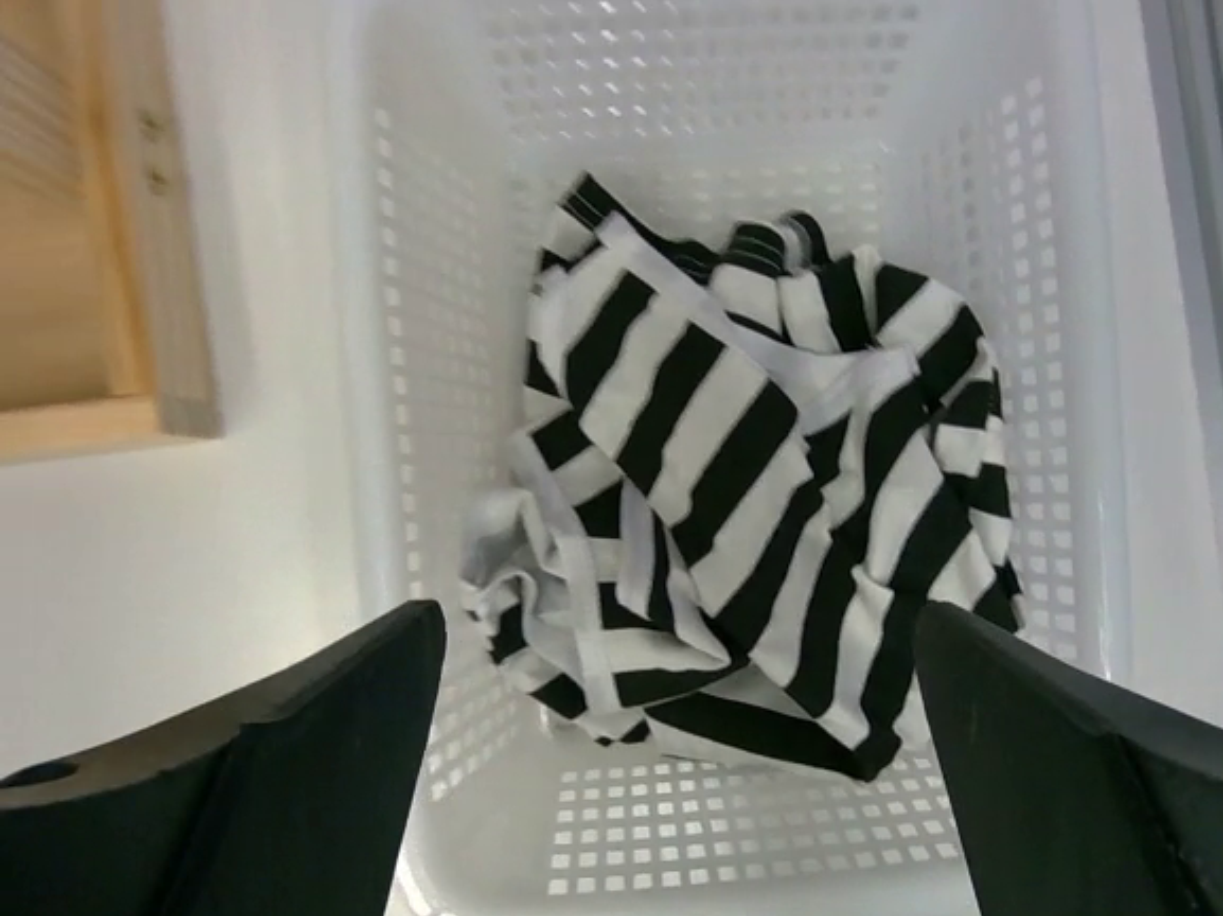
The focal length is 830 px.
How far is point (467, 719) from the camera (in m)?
0.321
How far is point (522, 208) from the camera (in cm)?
37.4
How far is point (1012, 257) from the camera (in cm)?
32.2
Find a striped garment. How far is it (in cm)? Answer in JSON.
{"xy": [755, 456], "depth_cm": 31.9}
